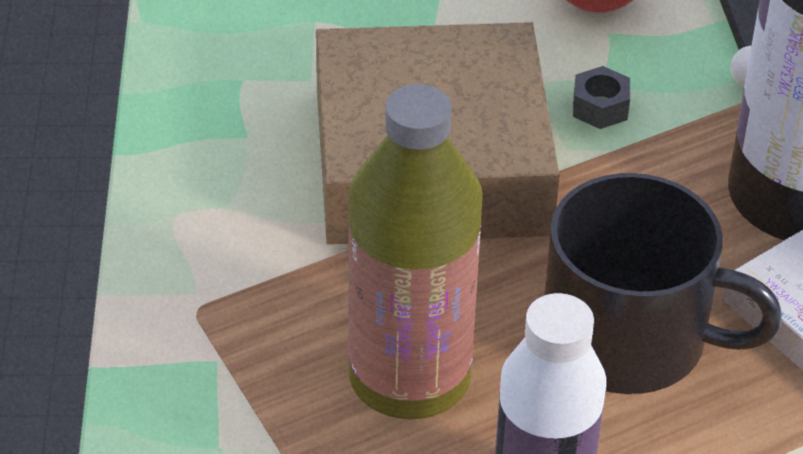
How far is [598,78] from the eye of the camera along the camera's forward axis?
4.094 feet

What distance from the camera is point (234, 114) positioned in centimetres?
124.1

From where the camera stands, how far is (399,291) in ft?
3.331

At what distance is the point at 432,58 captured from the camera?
120.4cm

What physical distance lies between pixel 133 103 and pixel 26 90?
1356mm

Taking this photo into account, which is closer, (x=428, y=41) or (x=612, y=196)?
(x=612, y=196)

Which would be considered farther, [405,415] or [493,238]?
[493,238]

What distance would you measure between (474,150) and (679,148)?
14.2 cm

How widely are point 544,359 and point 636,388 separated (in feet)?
0.515

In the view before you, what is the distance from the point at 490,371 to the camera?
1.106 metres

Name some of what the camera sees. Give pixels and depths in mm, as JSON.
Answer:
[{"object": "nut", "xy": [605, 88], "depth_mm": 1253}, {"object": "box", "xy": [481, 115], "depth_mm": 1171}]

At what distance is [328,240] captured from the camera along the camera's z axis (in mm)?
1165

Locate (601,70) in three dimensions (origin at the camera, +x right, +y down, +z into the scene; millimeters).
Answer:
(117, -92, 1249)

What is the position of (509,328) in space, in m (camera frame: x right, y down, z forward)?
(0.057, 0.054, 1.127)

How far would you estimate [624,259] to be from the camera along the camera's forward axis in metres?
1.146

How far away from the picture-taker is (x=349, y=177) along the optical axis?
1136mm

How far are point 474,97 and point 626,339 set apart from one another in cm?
18.6

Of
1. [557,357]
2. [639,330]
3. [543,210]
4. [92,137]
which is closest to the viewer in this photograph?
[557,357]
